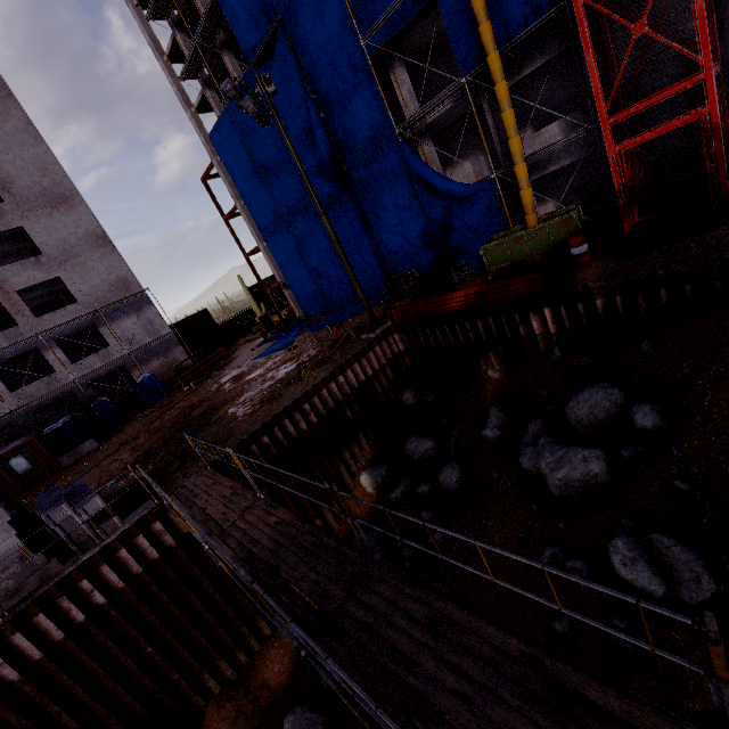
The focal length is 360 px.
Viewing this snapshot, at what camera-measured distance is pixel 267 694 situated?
37.4 ft

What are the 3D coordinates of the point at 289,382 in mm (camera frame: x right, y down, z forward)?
(-3339, 790, 16312)

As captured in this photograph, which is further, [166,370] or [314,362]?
[166,370]

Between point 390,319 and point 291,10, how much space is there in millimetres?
16710

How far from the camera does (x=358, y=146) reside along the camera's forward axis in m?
20.1

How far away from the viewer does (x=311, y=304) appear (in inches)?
1230

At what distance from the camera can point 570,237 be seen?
13305 mm

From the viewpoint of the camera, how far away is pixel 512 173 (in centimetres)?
1752

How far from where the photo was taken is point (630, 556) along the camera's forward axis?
21.4 feet

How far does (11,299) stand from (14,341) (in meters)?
3.06

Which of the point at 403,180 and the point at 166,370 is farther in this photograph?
the point at 166,370

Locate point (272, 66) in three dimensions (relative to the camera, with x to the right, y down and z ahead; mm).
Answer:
(-5255, -17072, 20891)

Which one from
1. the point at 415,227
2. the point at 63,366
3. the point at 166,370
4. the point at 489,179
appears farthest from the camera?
the point at 166,370

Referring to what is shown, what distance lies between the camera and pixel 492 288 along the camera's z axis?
13.0 m

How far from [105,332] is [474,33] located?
103 ft

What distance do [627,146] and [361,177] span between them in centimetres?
1307

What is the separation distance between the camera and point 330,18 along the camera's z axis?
17.4m

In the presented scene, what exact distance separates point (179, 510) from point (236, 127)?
89.8 feet

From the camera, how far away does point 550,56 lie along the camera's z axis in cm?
1453

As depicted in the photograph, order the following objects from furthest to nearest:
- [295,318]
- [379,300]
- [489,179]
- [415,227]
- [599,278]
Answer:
1. [295,318]
2. [379,300]
3. [415,227]
4. [489,179]
5. [599,278]

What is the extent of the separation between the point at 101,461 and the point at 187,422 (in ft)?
16.9

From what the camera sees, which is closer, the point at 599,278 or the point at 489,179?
the point at 599,278

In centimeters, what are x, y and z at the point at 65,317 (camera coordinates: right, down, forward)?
(-2314, -366, 2820)
